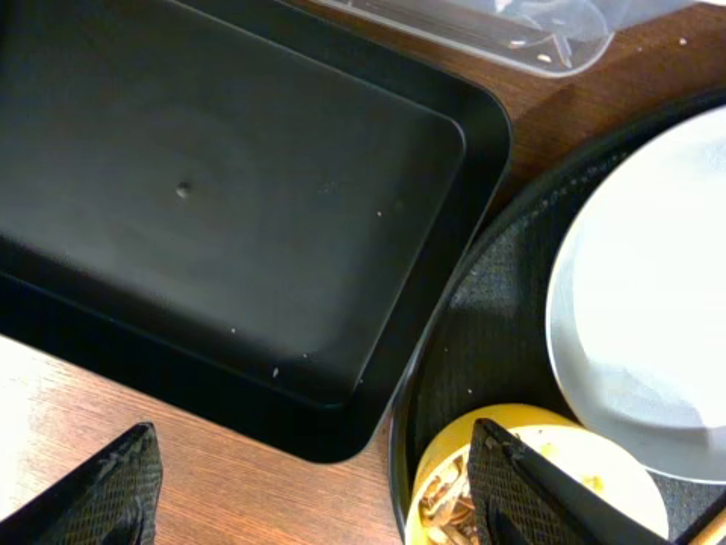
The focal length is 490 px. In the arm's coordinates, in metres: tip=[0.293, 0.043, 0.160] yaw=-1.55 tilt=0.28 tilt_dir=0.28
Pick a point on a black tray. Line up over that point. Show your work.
Black tray: pixel (174, 182)
Spot straight below the gripper: (340, 280)
Gap right in the image ≈ -0.086 m
Gap up in the image ≈ 0.050 m
Image right, in the arm's axes = (cos(yaw), sin(yaw)) = (cos(-1.55), sin(-1.55)) = (0.021, -1.000)
Image up, in the arm's axes = (-sin(yaw), cos(yaw)) = (1.000, 0.021)
Move = gap right × image right + gap up × image up = -0.086 × (0.021, -1.000) + 0.050 × (1.000, 0.021) = (0.048, 0.087) m
Goal = tip + move = (0.293, 0.043) + (0.048, 0.087) = (0.341, 0.130) m
Length of the move = √(0.048² + 0.087²) = 0.099 m
Lined up before the move (within 0.02 m)? 0.099 ≥ 0.02, so no
